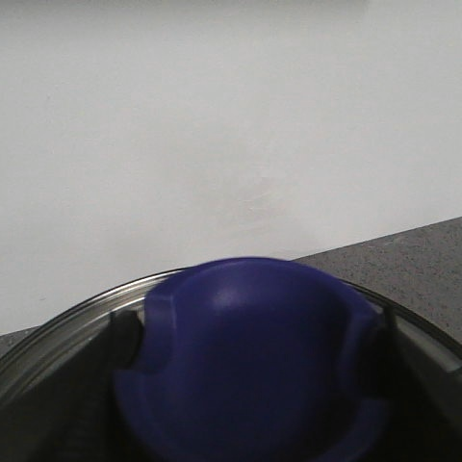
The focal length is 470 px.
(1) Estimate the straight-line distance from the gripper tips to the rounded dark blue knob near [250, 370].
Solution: 0.3 inches
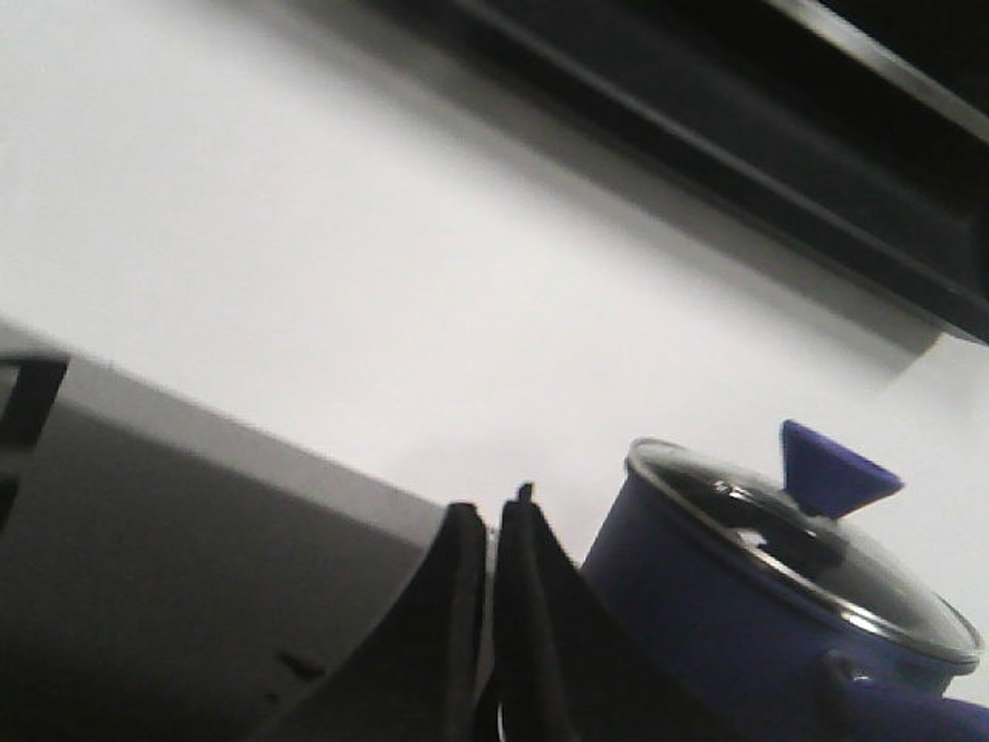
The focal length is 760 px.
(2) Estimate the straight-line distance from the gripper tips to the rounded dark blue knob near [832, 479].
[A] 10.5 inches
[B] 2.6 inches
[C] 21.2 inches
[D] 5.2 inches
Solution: [A] 10.5 inches
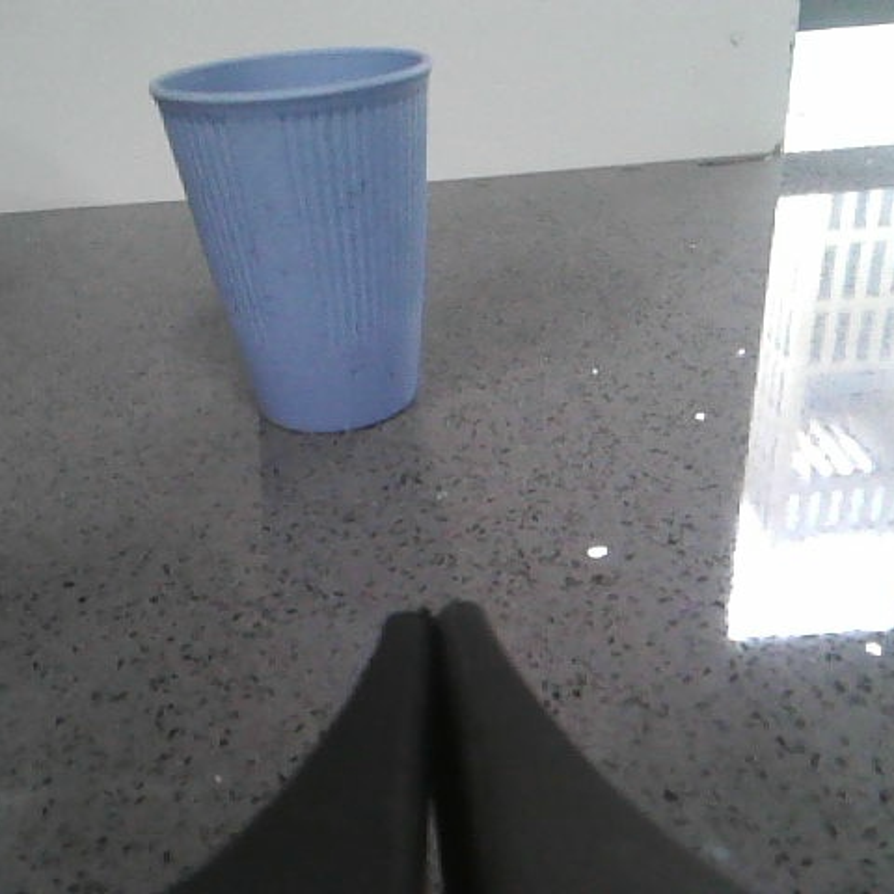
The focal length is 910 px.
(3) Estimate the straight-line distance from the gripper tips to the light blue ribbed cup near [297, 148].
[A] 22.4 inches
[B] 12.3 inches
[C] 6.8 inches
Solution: [C] 6.8 inches
